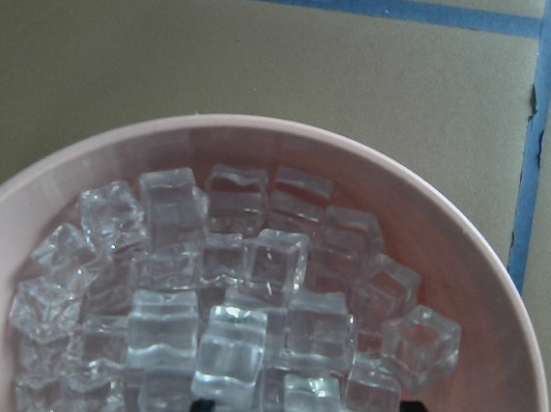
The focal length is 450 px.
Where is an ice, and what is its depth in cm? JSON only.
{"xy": [420, 348], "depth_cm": 17.6}
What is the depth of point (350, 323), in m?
0.176
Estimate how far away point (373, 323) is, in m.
0.178
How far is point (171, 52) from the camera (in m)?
0.219
